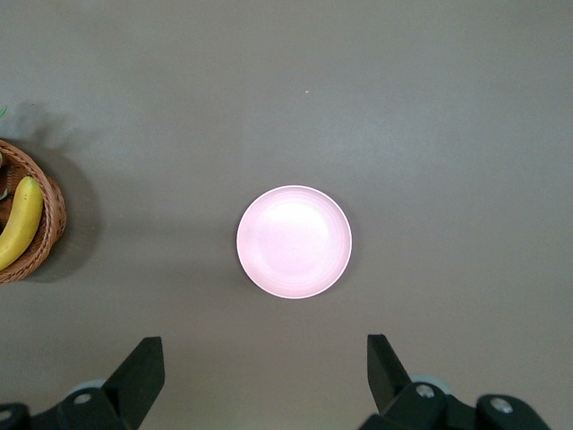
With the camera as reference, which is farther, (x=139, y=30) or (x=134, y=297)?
(x=134, y=297)

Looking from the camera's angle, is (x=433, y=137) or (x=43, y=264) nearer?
(x=433, y=137)

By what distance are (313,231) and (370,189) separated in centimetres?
12.1

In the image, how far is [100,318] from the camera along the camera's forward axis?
0.646m

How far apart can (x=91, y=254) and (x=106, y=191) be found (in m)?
0.122

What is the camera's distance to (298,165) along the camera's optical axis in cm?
59.9

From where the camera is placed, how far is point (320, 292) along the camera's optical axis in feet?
2.037

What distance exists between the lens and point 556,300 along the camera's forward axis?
1.986 feet

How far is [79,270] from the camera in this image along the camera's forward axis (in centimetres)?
63.7

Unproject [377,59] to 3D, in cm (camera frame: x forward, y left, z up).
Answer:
(57.3, -14.7, 26.1)

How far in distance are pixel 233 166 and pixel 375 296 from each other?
34.2cm

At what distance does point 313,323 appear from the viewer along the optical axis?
2.063 ft

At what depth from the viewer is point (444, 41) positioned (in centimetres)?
56.5

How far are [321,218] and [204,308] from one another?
272mm

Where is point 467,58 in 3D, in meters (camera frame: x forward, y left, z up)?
(0.567, -0.296, 0.260)

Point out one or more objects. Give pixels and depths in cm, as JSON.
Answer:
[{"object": "pink plate", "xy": [295, 242], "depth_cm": 60.6}]

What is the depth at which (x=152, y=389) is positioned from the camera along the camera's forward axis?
137 millimetres

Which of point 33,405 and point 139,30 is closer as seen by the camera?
point 139,30
